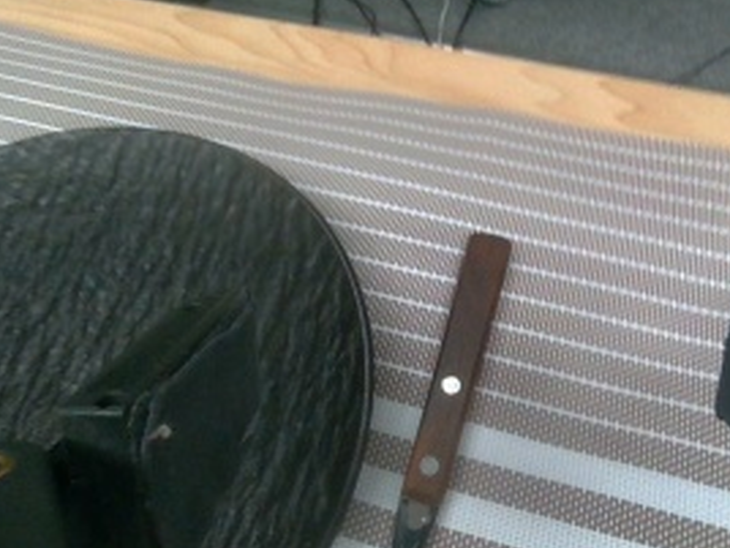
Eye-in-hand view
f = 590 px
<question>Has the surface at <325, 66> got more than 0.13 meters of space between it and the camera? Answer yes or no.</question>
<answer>yes</answer>
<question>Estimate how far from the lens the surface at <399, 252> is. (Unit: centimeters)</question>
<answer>23.1</answer>
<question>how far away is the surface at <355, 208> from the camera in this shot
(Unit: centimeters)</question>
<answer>24.5</answer>
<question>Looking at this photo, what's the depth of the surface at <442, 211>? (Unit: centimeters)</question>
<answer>23.9</answer>
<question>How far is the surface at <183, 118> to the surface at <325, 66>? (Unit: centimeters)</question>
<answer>7.7</answer>
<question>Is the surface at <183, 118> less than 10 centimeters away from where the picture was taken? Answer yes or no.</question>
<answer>no</answer>
